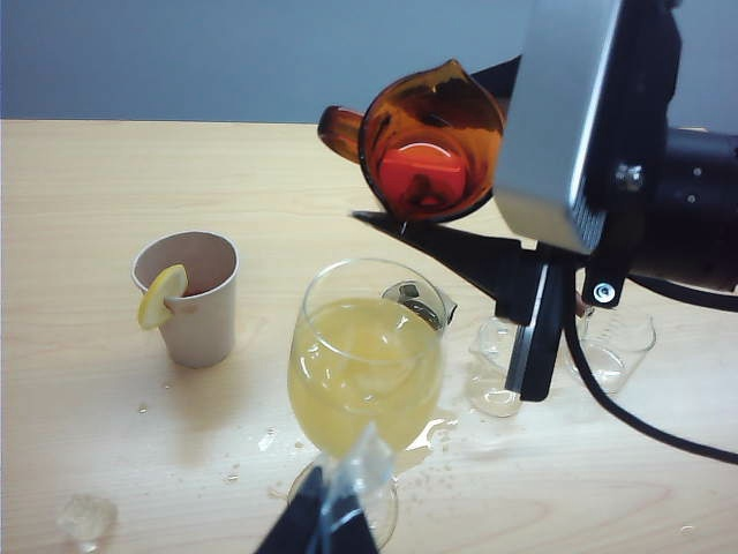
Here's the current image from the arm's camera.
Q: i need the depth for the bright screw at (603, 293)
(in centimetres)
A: Approx. 20.3 cm.
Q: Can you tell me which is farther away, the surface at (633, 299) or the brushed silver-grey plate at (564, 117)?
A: The surface at (633, 299).
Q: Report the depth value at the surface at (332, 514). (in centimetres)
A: Approx. 8.9 cm.
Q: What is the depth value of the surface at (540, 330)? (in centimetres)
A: Approx. 20.5 cm.
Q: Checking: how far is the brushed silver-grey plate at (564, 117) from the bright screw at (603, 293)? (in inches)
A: Approx. 4.1 in.
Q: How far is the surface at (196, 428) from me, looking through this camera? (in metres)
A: Approx. 0.397 m.
